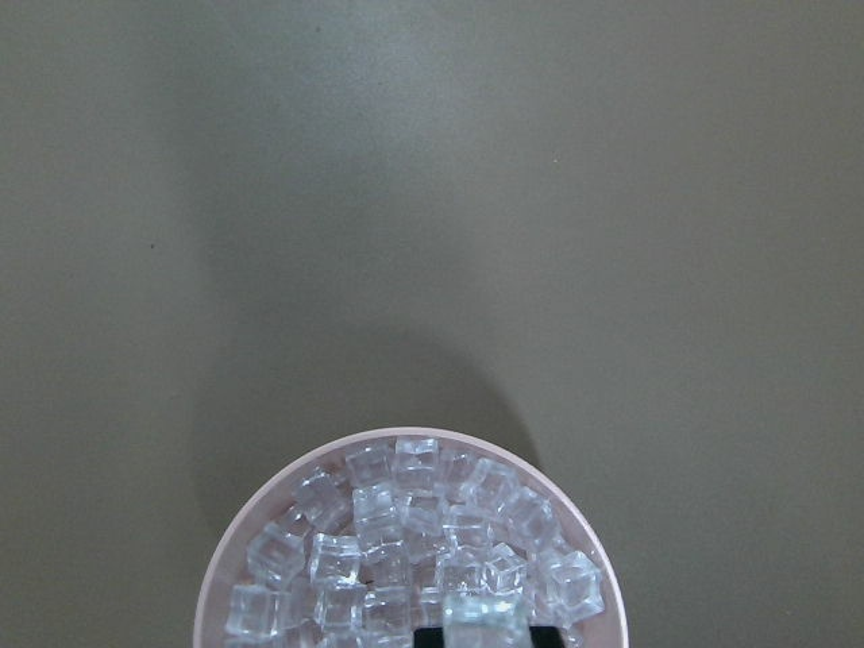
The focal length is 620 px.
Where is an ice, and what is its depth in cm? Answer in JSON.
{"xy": [334, 563], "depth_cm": 33.1}
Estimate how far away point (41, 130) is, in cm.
40.0
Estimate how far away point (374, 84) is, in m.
0.40
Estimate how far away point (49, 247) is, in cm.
39.7
